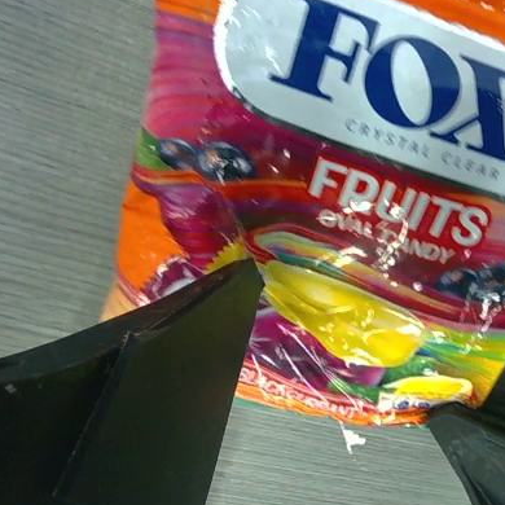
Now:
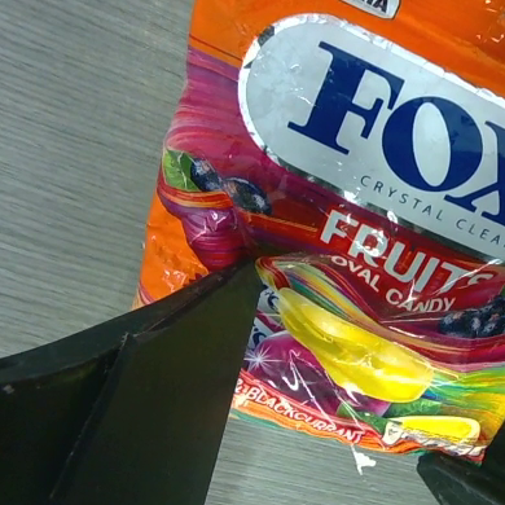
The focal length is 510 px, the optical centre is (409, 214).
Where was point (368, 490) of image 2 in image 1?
[358, 470]
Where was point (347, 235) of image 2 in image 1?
[337, 183]
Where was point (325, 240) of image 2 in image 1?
[314, 193]
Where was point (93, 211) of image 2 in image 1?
[74, 180]
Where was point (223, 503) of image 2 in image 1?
[208, 492]
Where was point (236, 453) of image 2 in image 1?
hidden
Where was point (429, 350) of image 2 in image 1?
[424, 304]
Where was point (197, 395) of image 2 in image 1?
on the gripper
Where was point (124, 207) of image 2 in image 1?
[107, 175]
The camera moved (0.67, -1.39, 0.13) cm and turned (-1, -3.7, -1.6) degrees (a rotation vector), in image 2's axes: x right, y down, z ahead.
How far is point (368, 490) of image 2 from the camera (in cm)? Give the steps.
Match in image 1: (358, 470)
Lens distortion: small
With the camera's turn undone = (358, 470) rotated by (1, 3.7, 1.6) degrees = (384, 457)
Parallax in y = 457 - 490 = -33 px
Pixels from centre = 457 - 214 = 243 px
Depth = (focal length * move down - pixels from centre * move ahead) / parallax = (510 * (-1.39) - 243 * 0.13) / (-33) = (-708.9 - 31.59) / (-33) = -740.49 / (-33) = 22.4 cm
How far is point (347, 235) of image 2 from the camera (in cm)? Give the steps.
Match in image 1: (337, 183)
Lens distortion: small
With the camera's turn undone = (337, 183) rotated by (1, 3.7, 1.6) degrees = (371, 173)
Parallax in y = 173 - 235 = -62 px
Pixels from centre = 173 - 214 = -41 px
Depth = (focal length * move down - pixels from centre * move ahead) / parallax = (510 * (-1.39) - (-41) * 0.13) / (-62) = (-708.9 - (-5.33)) / (-62) = -703.57 / (-62) = 11.3 cm
